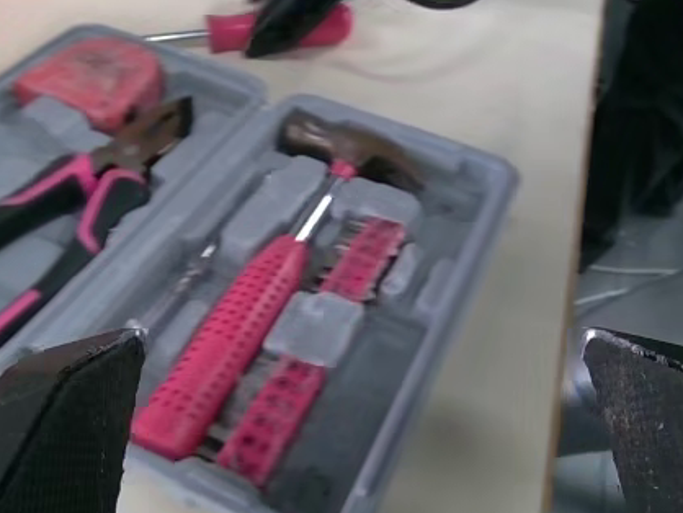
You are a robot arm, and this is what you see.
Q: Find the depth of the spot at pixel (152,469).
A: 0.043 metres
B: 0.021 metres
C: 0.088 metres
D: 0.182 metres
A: D
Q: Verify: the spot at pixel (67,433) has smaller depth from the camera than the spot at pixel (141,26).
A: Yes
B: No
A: A
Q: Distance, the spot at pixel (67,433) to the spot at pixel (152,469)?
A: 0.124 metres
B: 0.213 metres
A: A
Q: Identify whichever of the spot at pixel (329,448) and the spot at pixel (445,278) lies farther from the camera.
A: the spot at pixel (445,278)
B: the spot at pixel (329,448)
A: A
